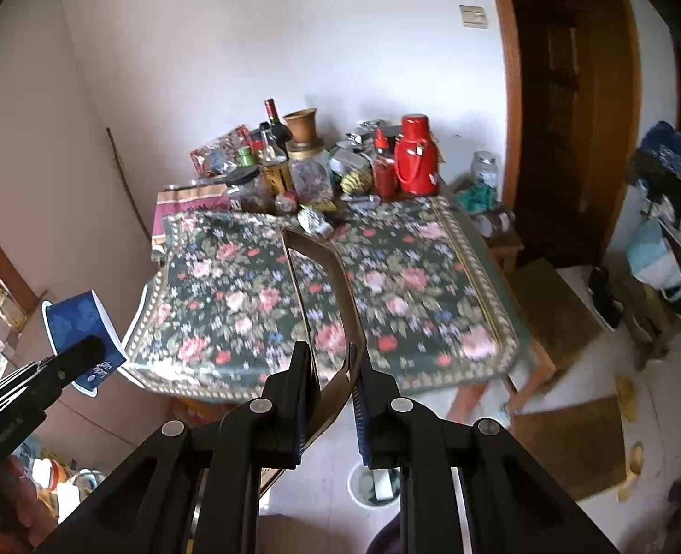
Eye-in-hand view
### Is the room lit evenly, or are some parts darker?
Unevenly, the doorway is darker

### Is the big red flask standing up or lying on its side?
Standing upright

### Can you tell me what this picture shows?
A gripper is held out in front of a table with a dark floral cloth, with jars, bottles and a red flask crowded along its back edge by a white wall.

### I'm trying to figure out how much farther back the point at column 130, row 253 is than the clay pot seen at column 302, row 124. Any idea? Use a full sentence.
In this image, the point at column 130, row 253 is behind the clay pot seen at column 302, row 124 by roughly 0.364m.

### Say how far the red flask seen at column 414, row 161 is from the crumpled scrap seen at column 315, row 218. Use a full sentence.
distance from the red flask seen at column 414, row 161 to the crumpled scrap seen at column 315, row 218 is roughly 0.260m

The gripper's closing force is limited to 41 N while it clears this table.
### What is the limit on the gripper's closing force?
41 N

